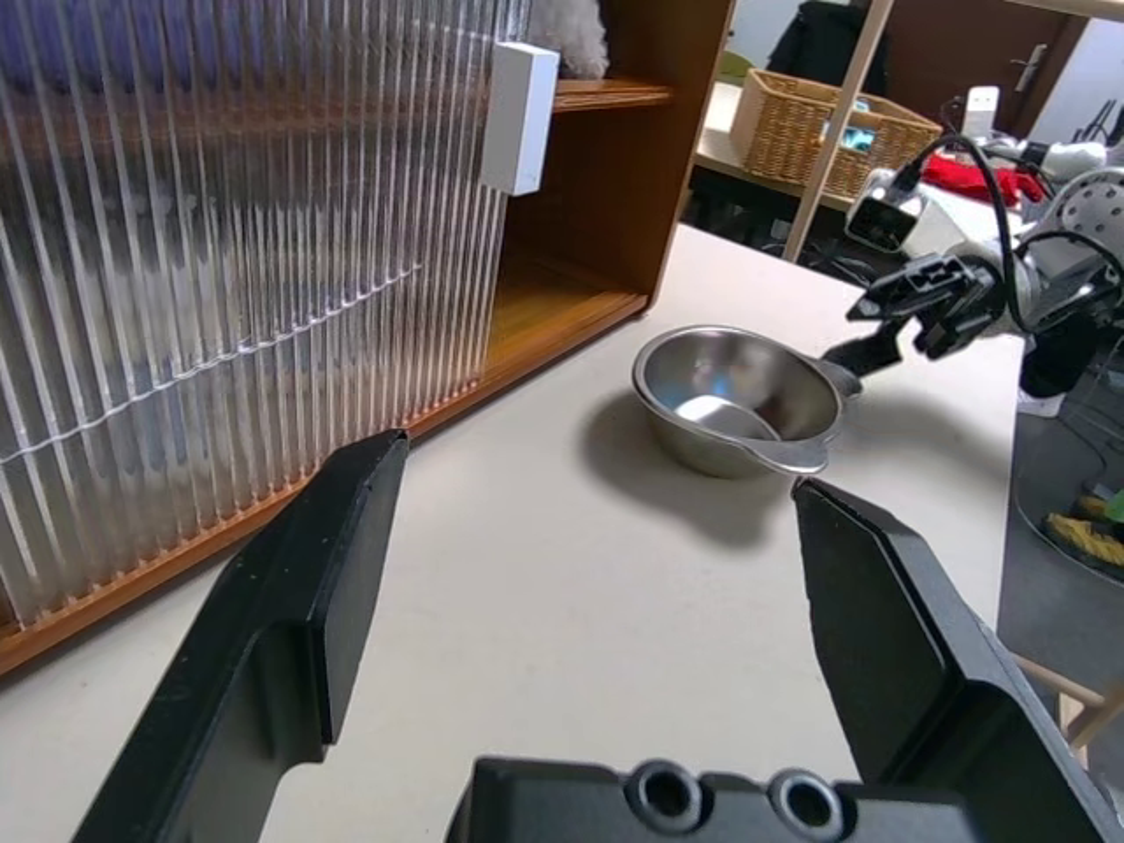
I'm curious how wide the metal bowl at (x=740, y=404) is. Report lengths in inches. 4 inches
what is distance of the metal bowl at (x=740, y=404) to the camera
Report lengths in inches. 17 inches
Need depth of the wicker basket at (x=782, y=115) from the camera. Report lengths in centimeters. 104 centimeters
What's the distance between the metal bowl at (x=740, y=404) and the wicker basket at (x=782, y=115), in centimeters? 79 centimeters
